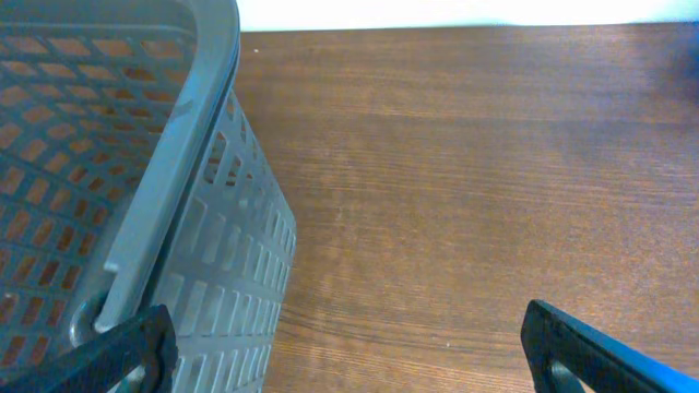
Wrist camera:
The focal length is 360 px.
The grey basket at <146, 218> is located 7.7 centimeters from the end effector's fingertips.
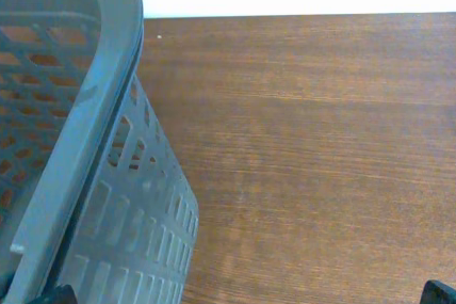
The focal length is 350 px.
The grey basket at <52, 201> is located 7.7 centimeters from the end effector's fingertips.
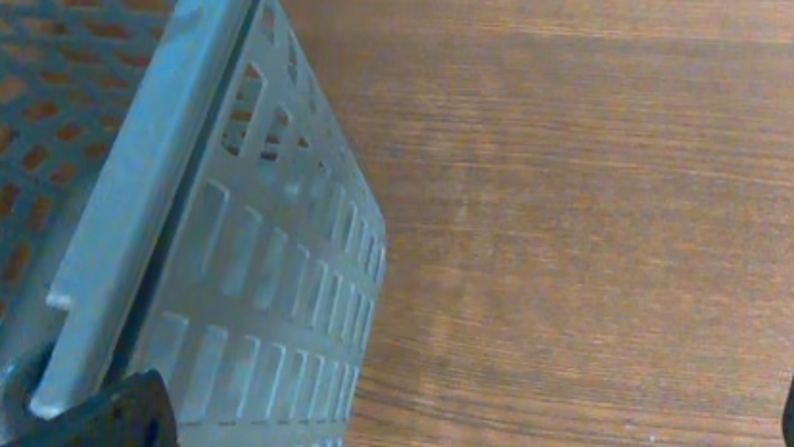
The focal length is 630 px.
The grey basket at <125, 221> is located 7.6 centimeters from the end effector's fingertips.
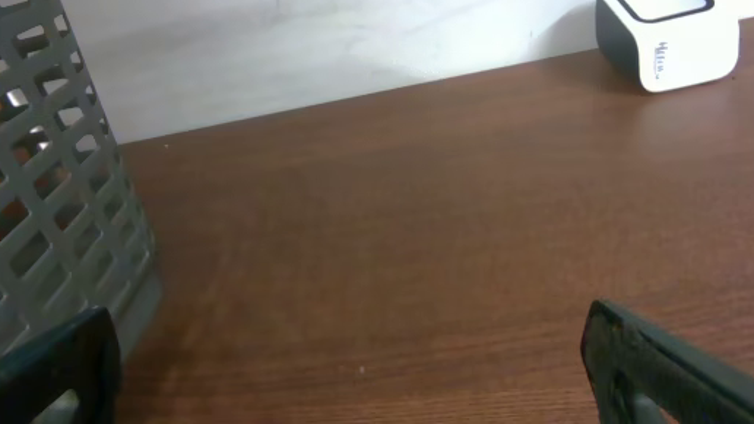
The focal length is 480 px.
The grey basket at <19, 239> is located 23.0 centimeters from the end effector's fingertips.
